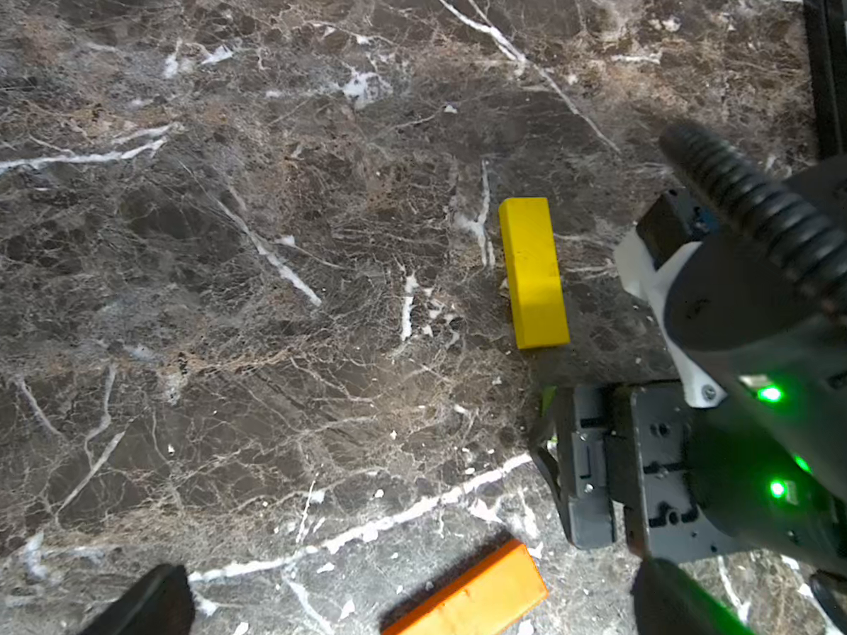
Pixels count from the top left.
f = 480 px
How far sideways must you move the gripper to be aligned with the long orange block at 462,616? Give it in millimetres. A rough figure will do. Tell me briefly.
Probably 30 mm right.
How far to go forward till I'm level with the long orange block at 462,616? Give it in millimetres. A rough figure will do. Tell me briefly.
93 mm more.
by how far is the long orange block at 462,616 above or below the gripper axis in the wrist cam image
Give it in millimetres. A rough figure will do. Tell me briefly.
About 158 mm down.
